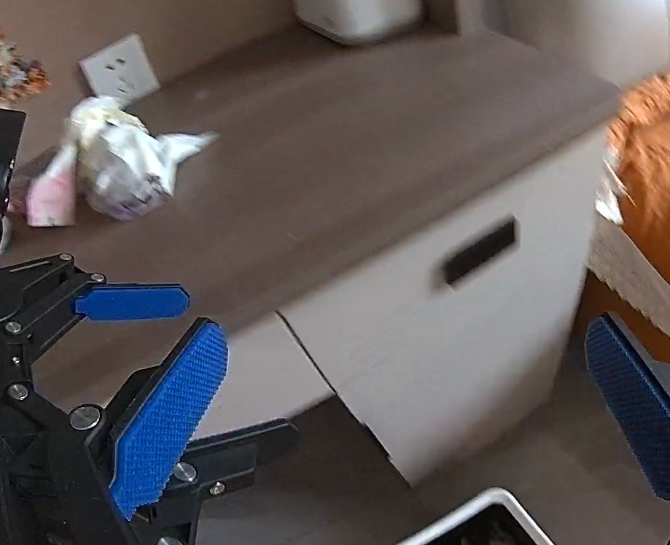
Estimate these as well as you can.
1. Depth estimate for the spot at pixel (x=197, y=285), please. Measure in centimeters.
27.7 cm.
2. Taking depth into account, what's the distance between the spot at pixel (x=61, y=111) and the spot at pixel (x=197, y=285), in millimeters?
421 mm.
